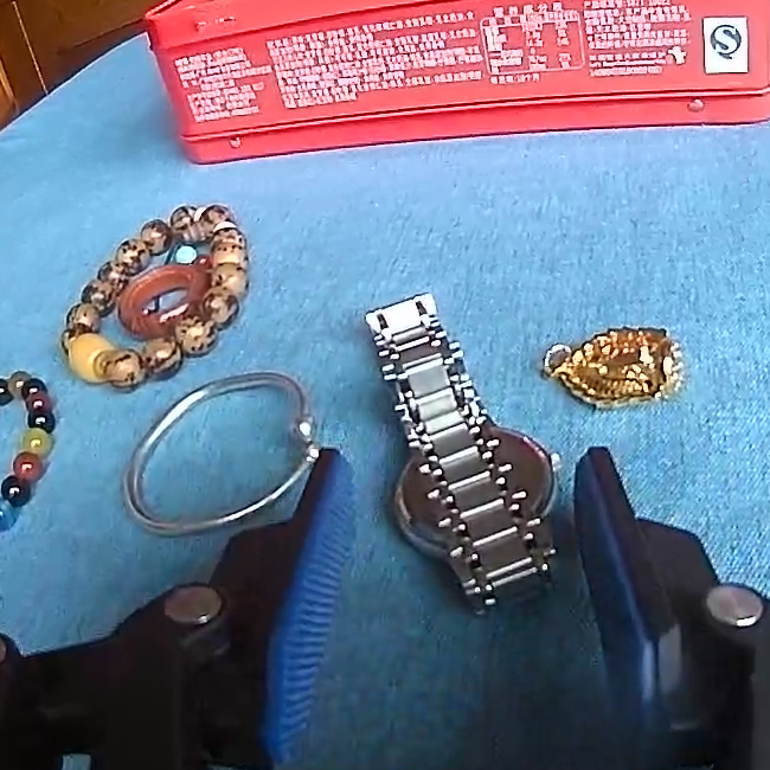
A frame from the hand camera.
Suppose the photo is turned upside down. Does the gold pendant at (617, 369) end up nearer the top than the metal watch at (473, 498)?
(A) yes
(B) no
B
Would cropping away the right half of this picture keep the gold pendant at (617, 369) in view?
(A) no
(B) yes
A
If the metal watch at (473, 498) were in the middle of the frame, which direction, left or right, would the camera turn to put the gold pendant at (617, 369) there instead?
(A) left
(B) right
B
